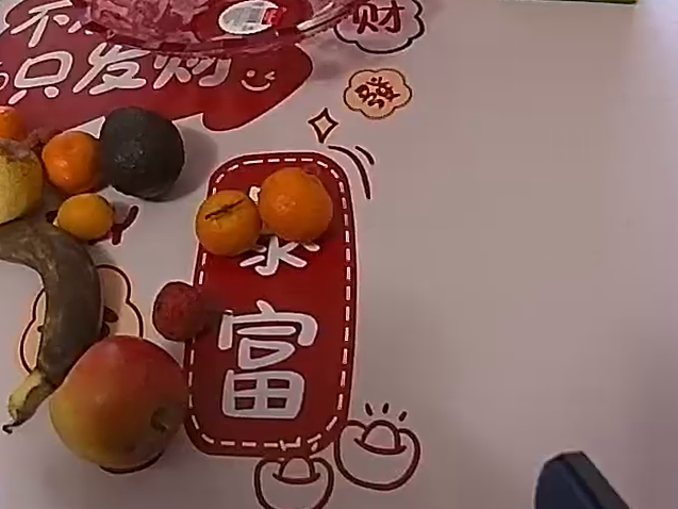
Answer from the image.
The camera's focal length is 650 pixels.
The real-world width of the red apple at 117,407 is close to 5.8 cm.
